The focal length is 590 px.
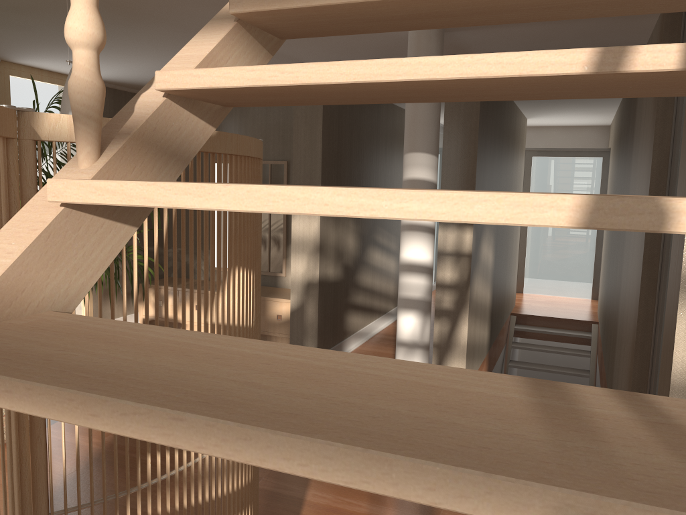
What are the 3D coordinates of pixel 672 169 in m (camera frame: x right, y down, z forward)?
(1.51, -0.40, 2.72)

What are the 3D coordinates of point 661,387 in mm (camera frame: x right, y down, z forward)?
(1078, 438, 2010)

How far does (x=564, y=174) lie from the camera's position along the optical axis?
8370 millimetres

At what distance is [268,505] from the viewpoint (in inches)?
111

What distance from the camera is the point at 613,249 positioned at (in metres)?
5.16

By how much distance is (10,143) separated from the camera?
3.41 ft

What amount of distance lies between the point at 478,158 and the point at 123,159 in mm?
3670

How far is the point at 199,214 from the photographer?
1354mm

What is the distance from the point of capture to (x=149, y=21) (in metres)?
3.35

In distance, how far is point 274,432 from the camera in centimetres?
42

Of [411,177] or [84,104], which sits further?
[411,177]

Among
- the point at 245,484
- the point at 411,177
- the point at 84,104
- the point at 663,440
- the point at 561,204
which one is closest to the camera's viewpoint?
the point at 663,440

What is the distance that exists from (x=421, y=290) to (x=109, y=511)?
195 centimetres

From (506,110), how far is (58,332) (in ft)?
17.8

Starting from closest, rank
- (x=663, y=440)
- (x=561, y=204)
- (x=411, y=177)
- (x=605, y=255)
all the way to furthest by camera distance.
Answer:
(x=663, y=440) → (x=561, y=204) → (x=411, y=177) → (x=605, y=255)

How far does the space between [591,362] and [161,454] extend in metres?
5.04

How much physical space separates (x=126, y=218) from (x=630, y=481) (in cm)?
75

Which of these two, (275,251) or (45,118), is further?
(275,251)

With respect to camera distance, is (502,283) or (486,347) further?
(502,283)

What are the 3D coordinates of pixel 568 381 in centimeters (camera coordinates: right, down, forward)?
(343, 188, 904)

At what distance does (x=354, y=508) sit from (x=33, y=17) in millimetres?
3142

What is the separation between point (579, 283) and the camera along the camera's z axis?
27.7 ft

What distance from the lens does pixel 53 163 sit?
1.10 meters
